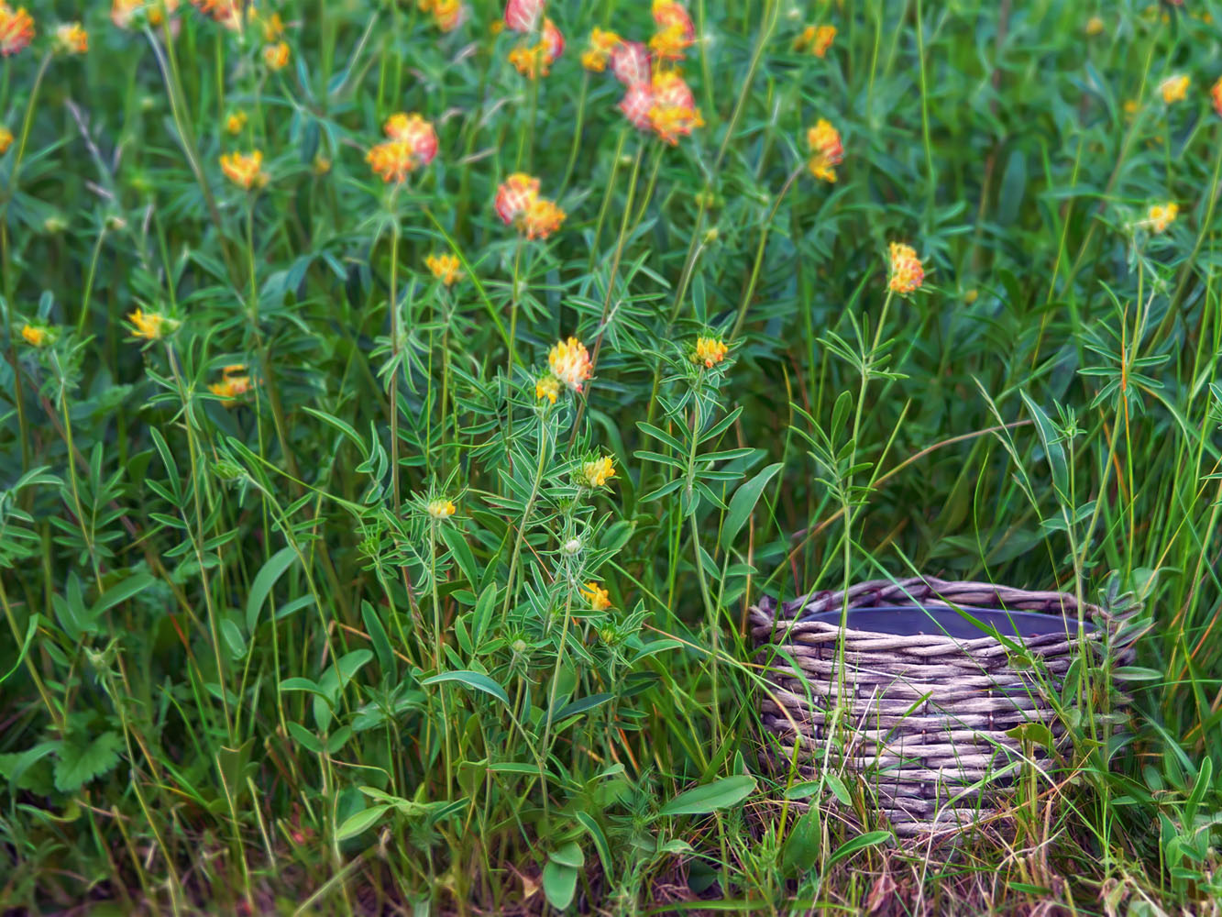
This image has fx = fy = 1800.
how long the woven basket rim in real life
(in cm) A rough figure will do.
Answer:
20 centimetres.
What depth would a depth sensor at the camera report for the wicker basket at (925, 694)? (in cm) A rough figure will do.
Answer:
91 centimetres.
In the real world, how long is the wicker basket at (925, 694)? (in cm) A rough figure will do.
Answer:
19 centimetres.
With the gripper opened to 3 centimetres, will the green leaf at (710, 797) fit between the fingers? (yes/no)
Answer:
Yes.
